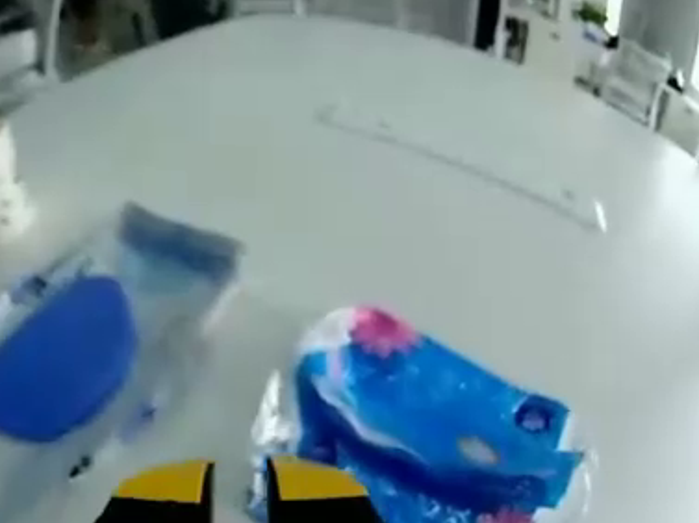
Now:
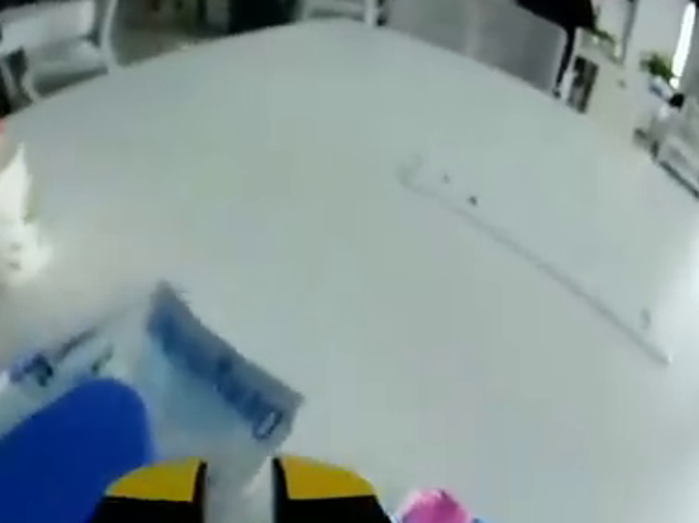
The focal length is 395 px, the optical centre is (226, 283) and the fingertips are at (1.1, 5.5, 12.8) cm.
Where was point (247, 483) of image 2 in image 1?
[206, 318]
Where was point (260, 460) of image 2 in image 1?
[215, 299]
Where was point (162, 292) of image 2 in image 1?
[130, 209]
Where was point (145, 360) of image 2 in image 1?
[121, 260]
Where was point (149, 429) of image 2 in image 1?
[128, 305]
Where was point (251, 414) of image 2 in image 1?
[203, 267]
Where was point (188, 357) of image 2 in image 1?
[154, 246]
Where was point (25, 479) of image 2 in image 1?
[29, 363]
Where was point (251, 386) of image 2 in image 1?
[201, 247]
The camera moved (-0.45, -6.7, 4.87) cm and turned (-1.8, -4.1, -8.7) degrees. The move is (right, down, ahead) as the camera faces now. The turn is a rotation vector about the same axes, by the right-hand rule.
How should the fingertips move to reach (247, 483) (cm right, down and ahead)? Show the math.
In image 1: (206, 318)
Lens distortion: too large to triangulate
Estimated depth: about 13.8 cm
Right of the camera: about 0.8 cm
Down from the camera: about 7.7 cm
From the fingertips = (right, down, depth) - fingertips = (0.8, 7.7, 13.8) - (1.1, 5.5, 12.8) = (-0.3, 2.2, 1.0) cm
Between the fingers? no
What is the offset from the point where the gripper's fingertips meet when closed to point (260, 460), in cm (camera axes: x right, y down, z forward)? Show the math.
In image 1: (215, 299)
Lens distortion: too large to triangulate
Estimated depth: about 14.3 cm
Right of the camera: about 1.3 cm
Down from the camera: about 6.9 cm
From the fingertips = (right, down, depth) - fingertips = (1.3, 6.9, 14.3) - (1.1, 5.5, 12.8) = (0.2, 1.4, 1.5) cm
Between the fingers? no
